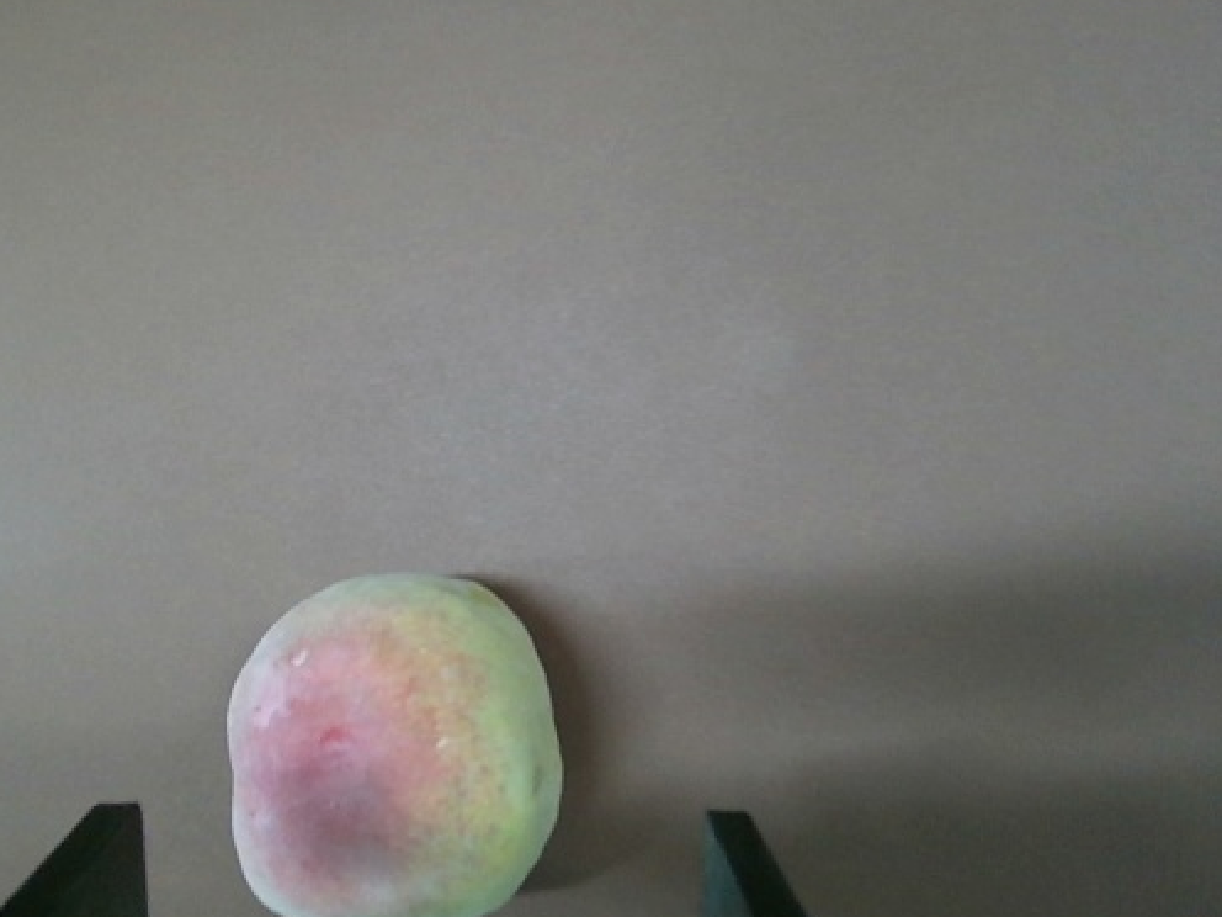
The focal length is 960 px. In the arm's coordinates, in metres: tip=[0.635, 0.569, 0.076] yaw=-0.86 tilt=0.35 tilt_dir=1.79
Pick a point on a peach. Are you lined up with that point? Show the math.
Peach: pixel (397, 770)
Spot straight below the gripper: (462, 805)
Error right in the picture ≈ -0.011 m
Error up in the picture ≈ 0.007 m
Picture right, in the arm's axes = (cos(yaw), sin(yaw)) = (cos(-0.86), sin(-0.86)) = (0.652, -0.758)
Picture up, in the arm's axes = (-sin(yaw), cos(yaw)) = (0.758, 0.652)
Move = error right * picture right + error up * picture up = -0.011 * (0.652, -0.758) + 0.007 * (0.758, 0.652) = (-0.002, 0.013) m
Target = tip + move = (0.635, 0.569) + (-0.002, 0.013) = (0.633, 0.582) m
Length of the move = sqrt((-0.002)^2 + 0.013^2) = 0.013 m
Lined up (within 0.02 m)? 0.013 < 0.02, so yes
